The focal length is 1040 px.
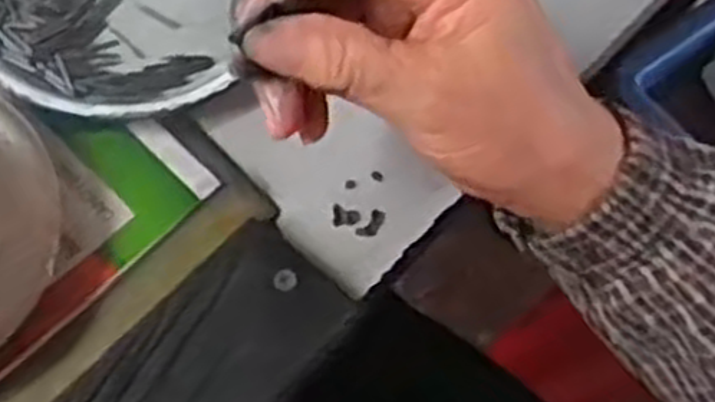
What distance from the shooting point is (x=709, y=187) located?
33.7cm

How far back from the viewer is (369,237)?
1.232 feet

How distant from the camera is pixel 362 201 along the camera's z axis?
38.1cm

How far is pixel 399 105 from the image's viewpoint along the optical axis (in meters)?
0.296

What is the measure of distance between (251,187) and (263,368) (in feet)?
0.218

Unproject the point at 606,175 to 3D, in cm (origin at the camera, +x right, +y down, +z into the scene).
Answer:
(7.3, -0.8, 31.9)

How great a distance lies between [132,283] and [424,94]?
0.127m

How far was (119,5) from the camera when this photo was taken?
1.284 feet

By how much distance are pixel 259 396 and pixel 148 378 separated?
0.120 ft

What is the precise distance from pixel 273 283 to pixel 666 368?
13.5 cm

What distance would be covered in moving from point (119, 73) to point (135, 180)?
1.71 inches

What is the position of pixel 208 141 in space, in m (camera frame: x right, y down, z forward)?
(-0.055, -0.022, 0.380)

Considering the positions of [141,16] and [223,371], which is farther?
[141,16]

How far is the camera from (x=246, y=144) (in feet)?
1.252

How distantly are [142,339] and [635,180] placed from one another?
0.162 metres

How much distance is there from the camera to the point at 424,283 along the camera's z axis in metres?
0.636

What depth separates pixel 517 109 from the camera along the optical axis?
11.98 inches

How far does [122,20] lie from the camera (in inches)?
15.35

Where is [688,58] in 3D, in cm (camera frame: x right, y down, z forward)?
(17.5, -7.7, 57.7)
